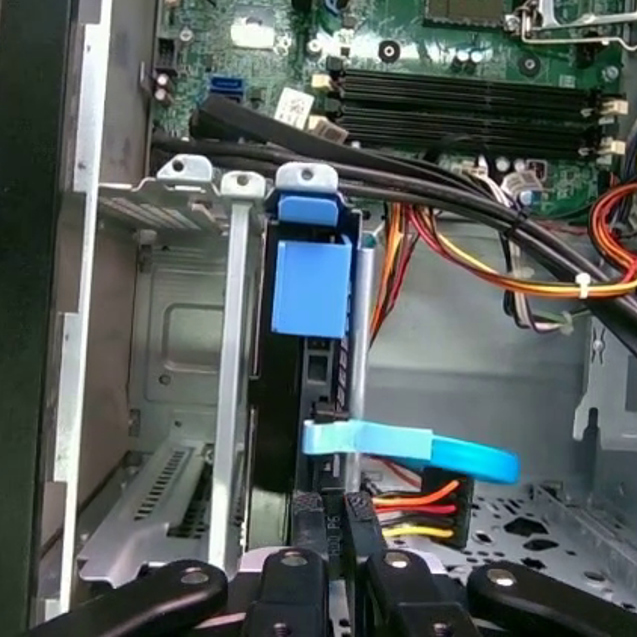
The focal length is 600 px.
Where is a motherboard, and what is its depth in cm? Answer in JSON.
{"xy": [360, 26], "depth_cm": 31.0}
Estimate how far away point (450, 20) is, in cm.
30.9
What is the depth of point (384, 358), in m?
0.328
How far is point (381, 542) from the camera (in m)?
0.123
